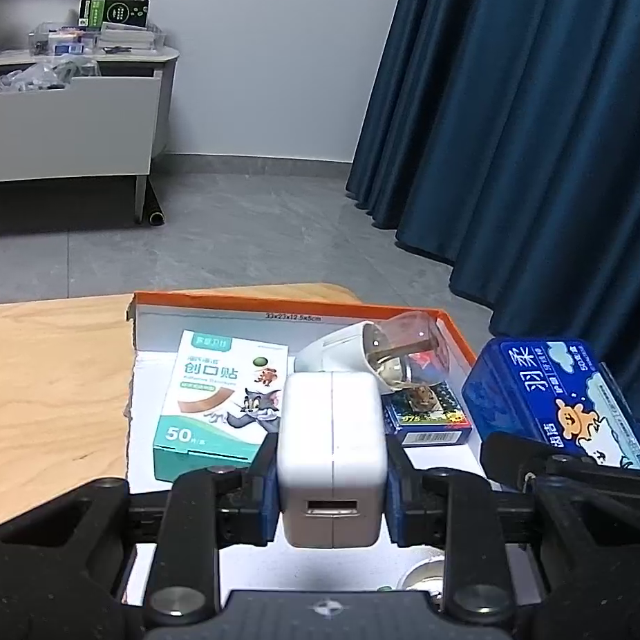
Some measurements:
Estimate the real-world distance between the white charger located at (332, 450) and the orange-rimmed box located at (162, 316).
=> From the white charger located at (332, 450) to the orange-rimmed box located at (162, 316) it is 24.3 centimeters.
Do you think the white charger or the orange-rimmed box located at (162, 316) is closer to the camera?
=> Comparing how far the white charger and the orange-rimmed box located at (162, 316) are from the camera, the nearer is the white charger.
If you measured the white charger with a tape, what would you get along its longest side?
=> The span of the white charger along its longest direction is 4.9 centimeters.
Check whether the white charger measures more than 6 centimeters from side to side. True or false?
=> false
